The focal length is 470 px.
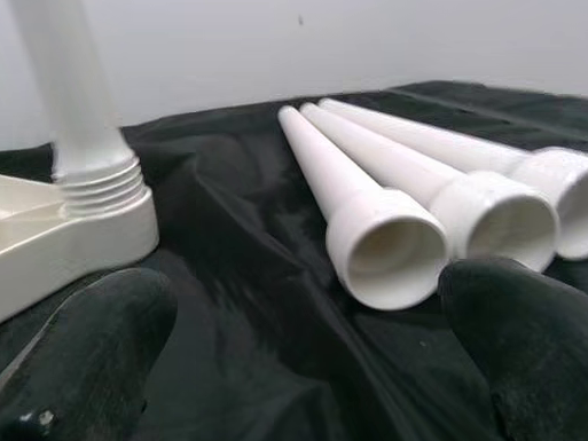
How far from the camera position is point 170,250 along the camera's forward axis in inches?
10.87

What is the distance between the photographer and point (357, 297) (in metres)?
0.210

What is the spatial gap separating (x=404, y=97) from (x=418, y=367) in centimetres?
57.2

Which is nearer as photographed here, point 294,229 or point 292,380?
point 292,380

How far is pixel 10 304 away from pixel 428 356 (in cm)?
20.3

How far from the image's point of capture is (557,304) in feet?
0.243

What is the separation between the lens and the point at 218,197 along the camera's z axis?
1.121ft

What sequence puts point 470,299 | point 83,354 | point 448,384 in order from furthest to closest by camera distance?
point 448,384 > point 470,299 > point 83,354

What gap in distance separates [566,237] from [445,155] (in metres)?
0.099

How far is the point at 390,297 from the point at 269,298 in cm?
5.6

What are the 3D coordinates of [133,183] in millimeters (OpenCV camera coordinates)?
(-96, -22, 271)

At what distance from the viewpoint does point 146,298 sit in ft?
0.269

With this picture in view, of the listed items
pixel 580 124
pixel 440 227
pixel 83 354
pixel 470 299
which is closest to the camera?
pixel 83 354

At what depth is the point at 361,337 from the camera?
189mm

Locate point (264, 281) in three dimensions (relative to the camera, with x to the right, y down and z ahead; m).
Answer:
(-0.016, 0.031, 0.232)

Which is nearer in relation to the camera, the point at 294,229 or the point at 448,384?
the point at 448,384

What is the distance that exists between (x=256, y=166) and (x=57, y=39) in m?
0.216

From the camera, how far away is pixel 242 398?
0.537 ft

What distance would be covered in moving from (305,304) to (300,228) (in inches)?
3.53

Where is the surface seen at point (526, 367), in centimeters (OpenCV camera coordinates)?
(3.6, 2.3, 7.3)

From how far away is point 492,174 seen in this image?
22.2 cm

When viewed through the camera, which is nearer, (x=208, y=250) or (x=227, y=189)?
(x=208, y=250)

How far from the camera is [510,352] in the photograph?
0.252 ft
